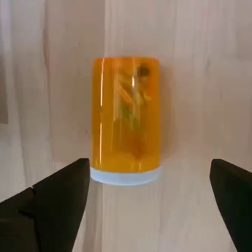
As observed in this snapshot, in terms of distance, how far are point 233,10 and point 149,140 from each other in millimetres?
82

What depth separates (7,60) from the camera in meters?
0.18

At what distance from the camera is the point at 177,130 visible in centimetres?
14.8

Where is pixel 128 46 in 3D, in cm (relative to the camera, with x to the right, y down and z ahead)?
(0.1, -5.0, 14.9)

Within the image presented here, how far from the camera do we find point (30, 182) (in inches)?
7.85

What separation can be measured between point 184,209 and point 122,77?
96 mm

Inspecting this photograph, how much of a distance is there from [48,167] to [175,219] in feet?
0.34

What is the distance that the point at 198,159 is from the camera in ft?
0.48

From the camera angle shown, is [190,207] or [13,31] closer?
[190,207]

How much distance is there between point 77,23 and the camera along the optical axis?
158 millimetres

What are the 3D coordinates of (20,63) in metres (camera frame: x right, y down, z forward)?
(-0.081, -0.048, 0.180)

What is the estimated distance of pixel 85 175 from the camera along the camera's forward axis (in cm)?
10.0

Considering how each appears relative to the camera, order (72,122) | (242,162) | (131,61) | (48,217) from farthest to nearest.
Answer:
(72,122)
(242,162)
(131,61)
(48,217)

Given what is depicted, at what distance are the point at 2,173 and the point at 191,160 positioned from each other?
0.545 feet

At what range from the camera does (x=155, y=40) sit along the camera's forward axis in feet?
0.47

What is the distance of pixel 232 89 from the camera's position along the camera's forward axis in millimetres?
133

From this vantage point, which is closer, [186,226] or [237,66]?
[237,66]
